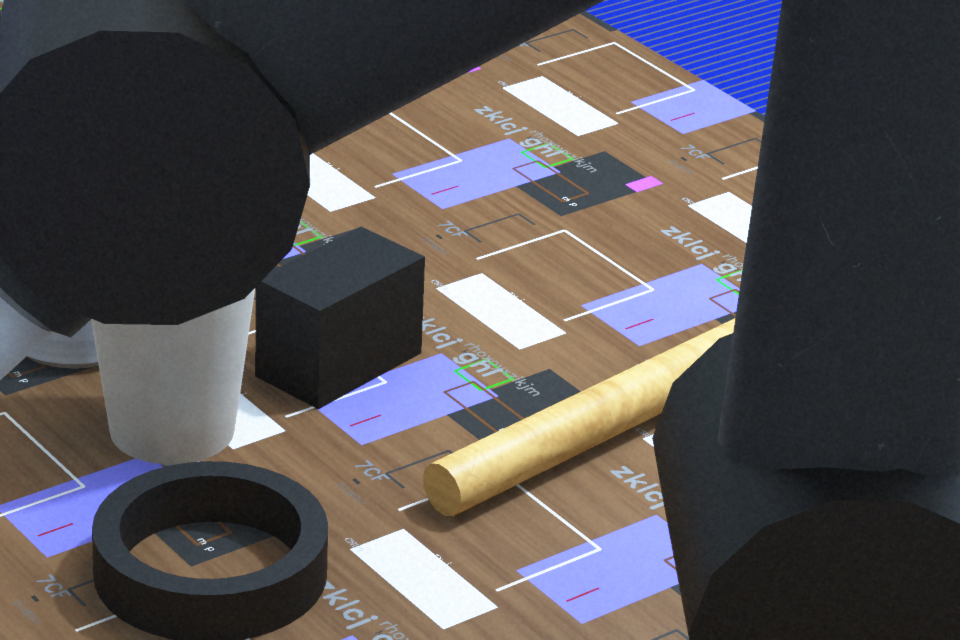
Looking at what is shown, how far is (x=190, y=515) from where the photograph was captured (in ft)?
4.30

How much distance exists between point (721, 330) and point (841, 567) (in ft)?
1.62

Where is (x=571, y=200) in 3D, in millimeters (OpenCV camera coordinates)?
(48, -62, 1582)

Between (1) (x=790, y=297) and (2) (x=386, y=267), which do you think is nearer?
(1) (x=790, y=297)

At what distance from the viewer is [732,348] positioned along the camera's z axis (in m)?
0.96

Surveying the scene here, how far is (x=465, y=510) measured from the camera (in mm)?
1330

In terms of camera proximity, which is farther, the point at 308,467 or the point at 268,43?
the point at 308,467

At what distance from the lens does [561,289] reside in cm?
150.1

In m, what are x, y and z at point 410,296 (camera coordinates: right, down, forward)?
(-0.033, -0.011, 1.419)

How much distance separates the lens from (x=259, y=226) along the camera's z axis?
0.94m

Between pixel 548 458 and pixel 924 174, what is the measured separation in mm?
480

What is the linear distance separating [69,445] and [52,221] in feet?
1.45

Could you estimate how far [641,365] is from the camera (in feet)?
4.58

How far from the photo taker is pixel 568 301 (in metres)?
1.49

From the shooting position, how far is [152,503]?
1296 mm

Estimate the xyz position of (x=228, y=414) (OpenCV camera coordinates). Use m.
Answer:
(-0.112, 0.042, 1.354)

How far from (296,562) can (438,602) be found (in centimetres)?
6.5

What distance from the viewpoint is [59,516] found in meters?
1.31

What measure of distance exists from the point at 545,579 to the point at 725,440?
1.077 feet
